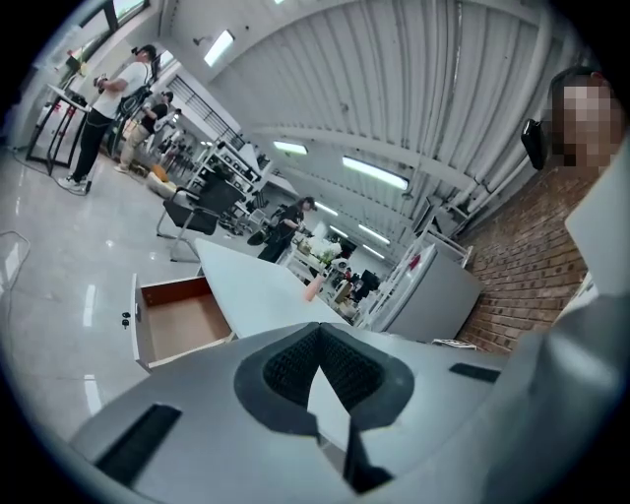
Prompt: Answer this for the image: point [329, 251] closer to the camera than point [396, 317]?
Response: Yes.

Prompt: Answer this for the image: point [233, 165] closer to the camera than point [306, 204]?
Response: No.

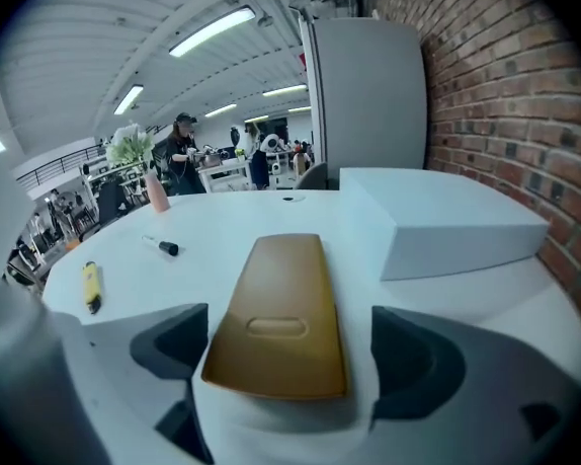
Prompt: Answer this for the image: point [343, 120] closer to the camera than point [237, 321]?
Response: No.

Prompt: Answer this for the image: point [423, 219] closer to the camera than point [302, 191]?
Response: Yes.

